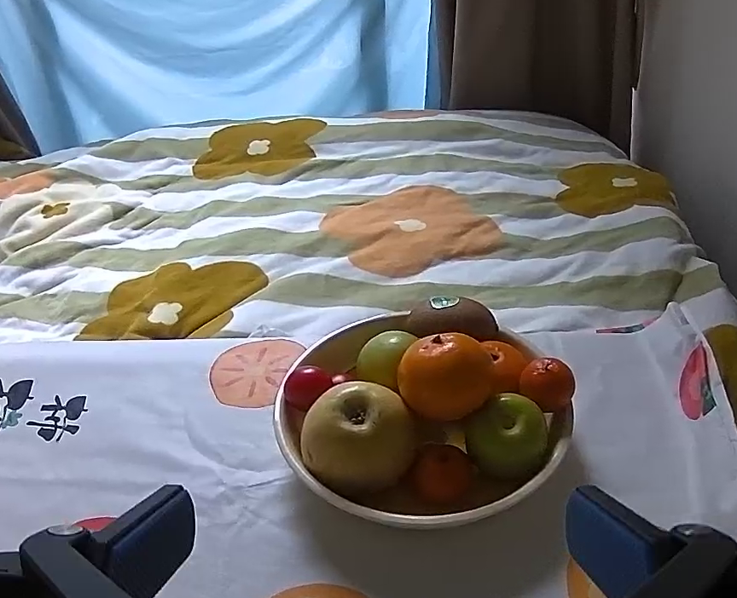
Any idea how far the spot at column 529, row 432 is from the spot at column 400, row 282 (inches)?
22.0 in

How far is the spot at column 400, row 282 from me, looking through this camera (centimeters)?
91.5 cm

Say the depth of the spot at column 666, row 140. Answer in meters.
1.319 m

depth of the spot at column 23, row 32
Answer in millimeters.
1511 mm

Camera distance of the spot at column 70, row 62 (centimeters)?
158.1 cm

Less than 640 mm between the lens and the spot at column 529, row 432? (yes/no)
yes

